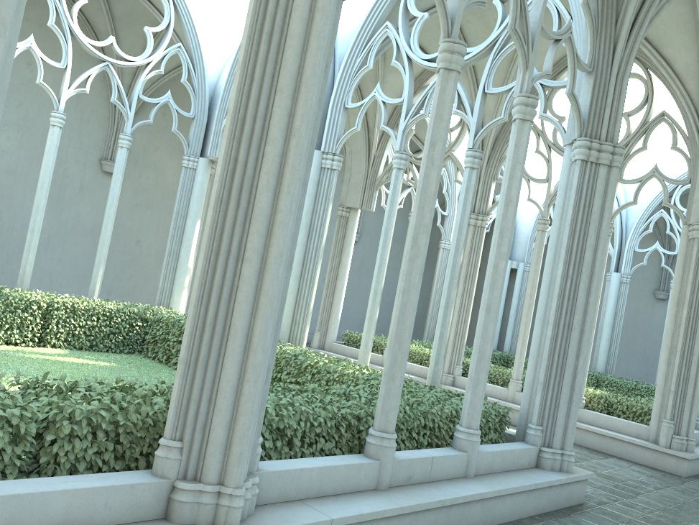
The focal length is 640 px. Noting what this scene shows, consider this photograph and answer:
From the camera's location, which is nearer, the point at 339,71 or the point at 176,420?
the point at 176,420

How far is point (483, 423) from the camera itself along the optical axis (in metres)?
6.96

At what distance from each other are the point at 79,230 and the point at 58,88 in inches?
135

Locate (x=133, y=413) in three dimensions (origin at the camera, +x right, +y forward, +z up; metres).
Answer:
(-1.34, 3.94, -0.93)

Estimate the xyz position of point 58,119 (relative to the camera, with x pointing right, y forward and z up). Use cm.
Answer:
(-510, 1117, 250)

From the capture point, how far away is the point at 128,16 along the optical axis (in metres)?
14.9

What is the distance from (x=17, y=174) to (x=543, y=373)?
12865 millimetres

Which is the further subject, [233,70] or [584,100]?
[233,70]

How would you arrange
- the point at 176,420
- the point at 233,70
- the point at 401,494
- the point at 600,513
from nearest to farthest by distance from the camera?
1. the point at 176,420
2. the point at 401,494
3. the point at 600,513
4. the point at 233,70

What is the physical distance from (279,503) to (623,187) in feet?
65.9

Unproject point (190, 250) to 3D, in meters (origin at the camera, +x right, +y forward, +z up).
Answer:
(-3.26, 13.02, 0.24)

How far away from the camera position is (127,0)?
14.6 m

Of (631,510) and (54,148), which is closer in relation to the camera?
(631,510)

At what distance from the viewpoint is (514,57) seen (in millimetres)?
12517

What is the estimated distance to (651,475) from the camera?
9710 millimetres

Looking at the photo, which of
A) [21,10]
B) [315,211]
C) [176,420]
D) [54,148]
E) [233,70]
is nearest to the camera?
[21,10]

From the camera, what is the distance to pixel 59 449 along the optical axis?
3.64 meters

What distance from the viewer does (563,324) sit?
7.13 meters

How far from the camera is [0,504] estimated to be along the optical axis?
120 inches

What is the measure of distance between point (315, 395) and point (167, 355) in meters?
6.28

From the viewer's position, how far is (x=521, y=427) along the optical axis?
7.38 meters

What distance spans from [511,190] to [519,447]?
2723 mm

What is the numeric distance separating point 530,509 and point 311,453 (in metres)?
2.51
